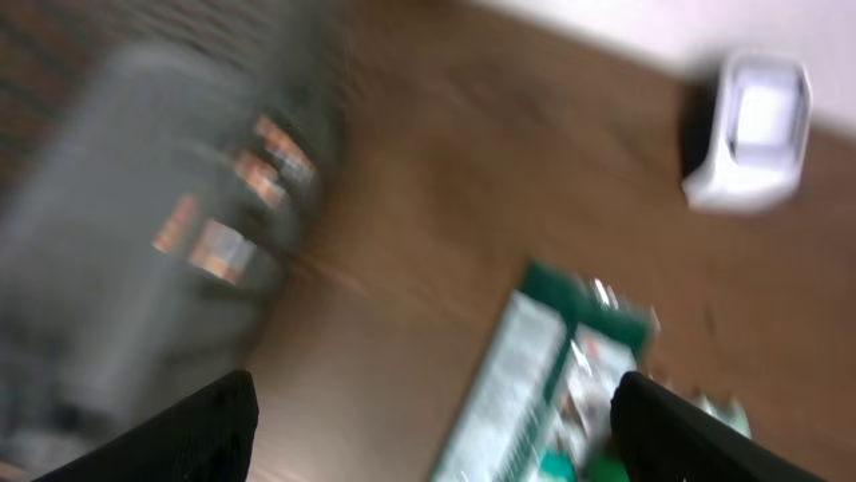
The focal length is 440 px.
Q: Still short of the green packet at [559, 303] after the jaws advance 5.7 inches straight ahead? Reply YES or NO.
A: YES
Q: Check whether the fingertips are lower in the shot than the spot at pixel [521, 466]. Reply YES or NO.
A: NO
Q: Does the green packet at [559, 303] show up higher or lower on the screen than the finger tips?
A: higher
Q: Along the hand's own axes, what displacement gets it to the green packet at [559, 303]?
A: 5.0 inches to the right, then 6.7 inches down, then 11.3 inches forward
